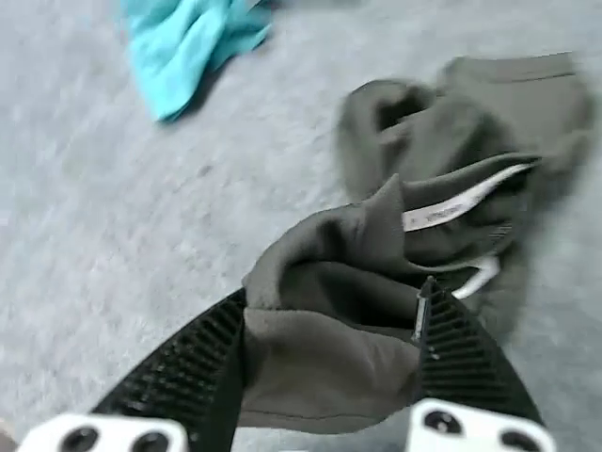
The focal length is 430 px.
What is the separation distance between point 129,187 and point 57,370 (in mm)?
128

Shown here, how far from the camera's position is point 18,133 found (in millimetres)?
321

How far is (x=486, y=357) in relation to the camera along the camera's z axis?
9.4 cm

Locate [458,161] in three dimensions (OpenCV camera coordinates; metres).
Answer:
(0.094, -0.033, 0.238)

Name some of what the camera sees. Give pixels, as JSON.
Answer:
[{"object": "olive shirt", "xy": [423, 188]}]

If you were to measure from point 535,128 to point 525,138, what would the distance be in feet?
0.039

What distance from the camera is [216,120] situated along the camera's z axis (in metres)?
0.307

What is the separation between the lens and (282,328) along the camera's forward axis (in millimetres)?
110

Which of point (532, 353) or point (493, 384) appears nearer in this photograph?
point (493, 384)

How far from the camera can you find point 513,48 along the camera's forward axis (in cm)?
29.7

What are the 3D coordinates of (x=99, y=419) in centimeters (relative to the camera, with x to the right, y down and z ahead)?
(-3.3, 3.4, 7.4)

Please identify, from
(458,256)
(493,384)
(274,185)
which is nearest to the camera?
(493,384)

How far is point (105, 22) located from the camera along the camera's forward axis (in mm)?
336

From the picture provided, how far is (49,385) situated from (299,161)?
220mm

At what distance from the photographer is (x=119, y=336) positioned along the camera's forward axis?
279mm

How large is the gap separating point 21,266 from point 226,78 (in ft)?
0.640

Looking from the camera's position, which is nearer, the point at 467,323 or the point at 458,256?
the point at 467,323

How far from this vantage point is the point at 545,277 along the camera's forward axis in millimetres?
260
